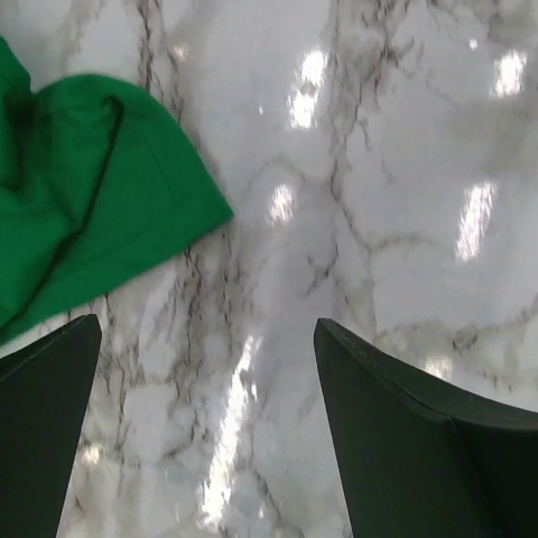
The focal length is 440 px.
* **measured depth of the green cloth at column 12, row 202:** 21 centimetres.
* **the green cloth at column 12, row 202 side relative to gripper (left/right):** Left.
